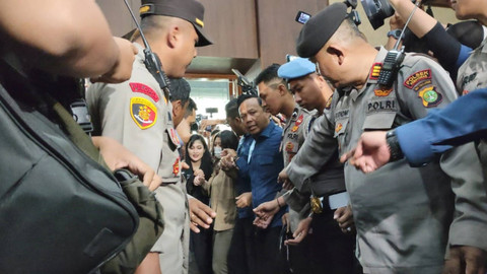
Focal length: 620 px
Operator: Give me the range from the camera to the walkie-talkie radio seen at (391, 67). Report lengths in meters. A rough figure will do.
Robot: It's roughly 1.9 meters from the lens.
Operator: Is the dark blue uniform shirt seen at (266, 168) out past 1 meter from the camera? Answer yes or no.
Robot: yes
Operator: From the camera, how far is the khaki police uniform seen at (293, 146) in meters? A rough figure will do.
Robot: 2.9 meters.
Operator: How far away from the viewer does the point at (149, 222) sit in meters? A rough figure will do.
Robot: Maybe 1.3 meters.
Operator: how about the point at (77, 196), is it farther than 0.6 meters from the camera
Answer yes or no.
Robot: yes
Operator: What's the distance to the point at (117, 113) from the camera position in meters? A rough figure will do.
Robot: Approximately 1.7 meters.
Operator: Estimate depth: the point at (346, 65). Report lengths in meters. A rough figure will do.
Robot: Depth: 2.1 meters.
